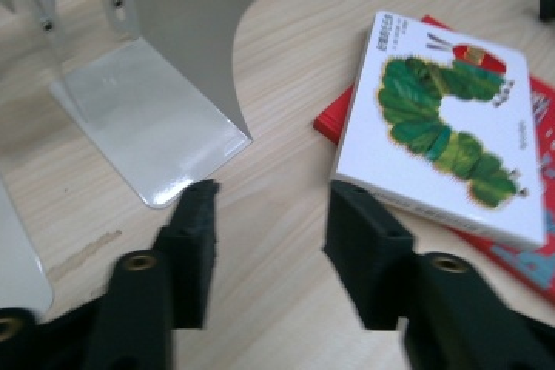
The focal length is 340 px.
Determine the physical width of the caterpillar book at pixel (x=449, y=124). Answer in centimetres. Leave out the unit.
12.8
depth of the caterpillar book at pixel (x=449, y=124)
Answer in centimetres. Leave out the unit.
23.0
